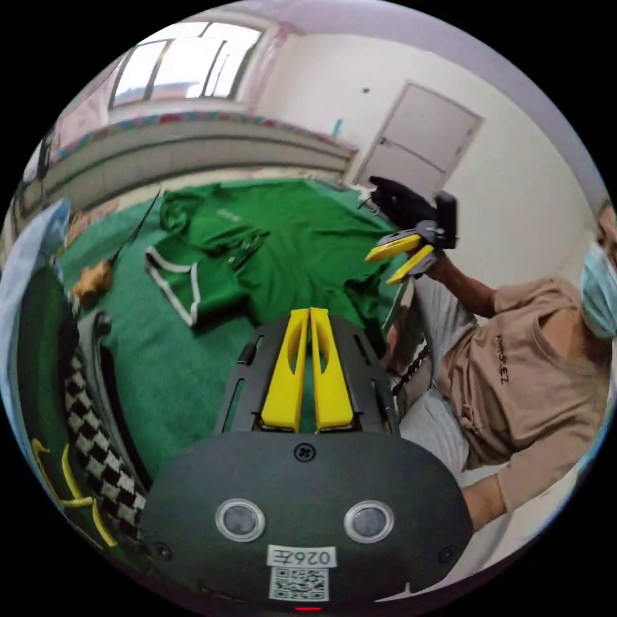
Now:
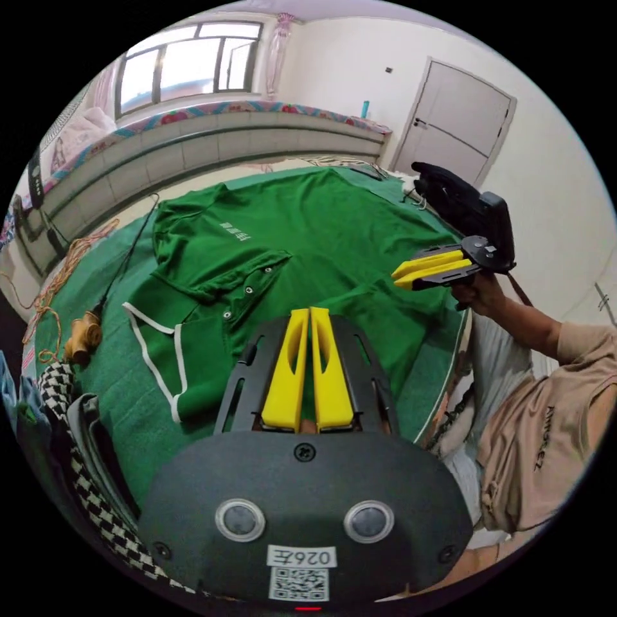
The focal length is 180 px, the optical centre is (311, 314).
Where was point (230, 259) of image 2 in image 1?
[230, 230]
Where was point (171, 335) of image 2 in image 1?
[187, 271]
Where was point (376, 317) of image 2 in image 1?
[333, 271]
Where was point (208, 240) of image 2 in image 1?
[208, 219]
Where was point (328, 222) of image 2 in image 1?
[297, 216]
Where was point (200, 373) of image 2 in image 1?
[211, 292]
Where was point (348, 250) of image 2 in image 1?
[312, 234]
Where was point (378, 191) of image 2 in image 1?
[339, 200]
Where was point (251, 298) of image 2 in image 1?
[248, 251]
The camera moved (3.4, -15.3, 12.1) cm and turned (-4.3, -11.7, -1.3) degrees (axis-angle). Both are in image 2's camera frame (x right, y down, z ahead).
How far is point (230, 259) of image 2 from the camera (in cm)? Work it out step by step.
Match in image 1: (230, 230)
Lens distortion: too large to triangulate
Depth ~ 32.1 cm
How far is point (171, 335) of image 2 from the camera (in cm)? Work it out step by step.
Match in image 1: (187, 271)
Lens distortion: too large to triangulate
Depth ~ 23.9 cm
